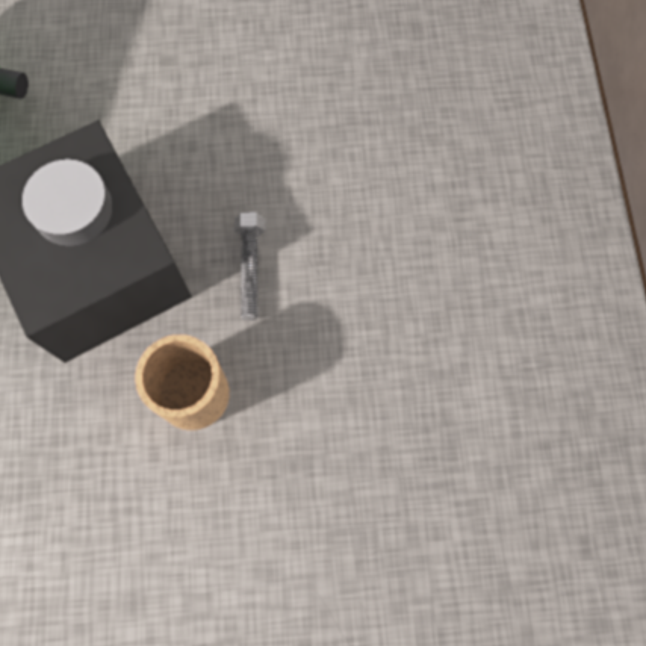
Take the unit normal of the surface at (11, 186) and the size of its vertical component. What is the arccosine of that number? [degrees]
0°

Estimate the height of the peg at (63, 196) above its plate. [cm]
1.2 cm

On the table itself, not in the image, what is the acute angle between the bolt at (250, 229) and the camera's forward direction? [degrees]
6°

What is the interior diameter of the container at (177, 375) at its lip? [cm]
2.7 cm

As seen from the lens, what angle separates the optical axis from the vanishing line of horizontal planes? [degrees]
75°

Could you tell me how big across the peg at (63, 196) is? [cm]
3.1 cm

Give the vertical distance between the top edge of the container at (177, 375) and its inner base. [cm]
3.6 cm

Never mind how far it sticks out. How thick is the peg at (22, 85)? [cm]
1.2 cm

